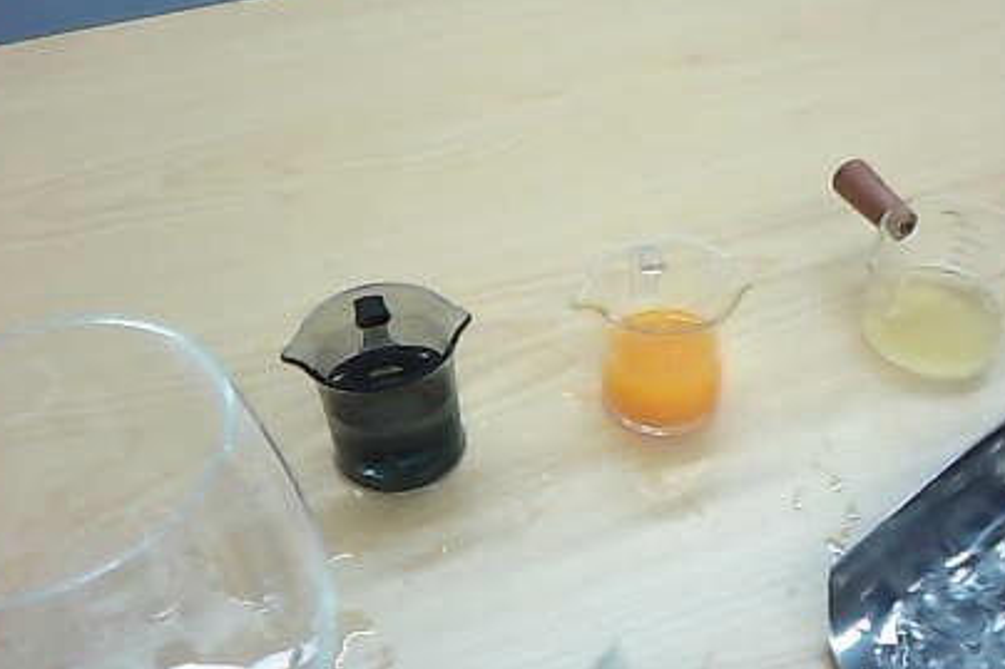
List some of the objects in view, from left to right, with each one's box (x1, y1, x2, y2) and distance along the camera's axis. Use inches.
1. black glass cup: [281, 284, 470, 492], 16.3 in
2. glass cup with orange liquid: [575, 239, 751, 435], 17.6 in

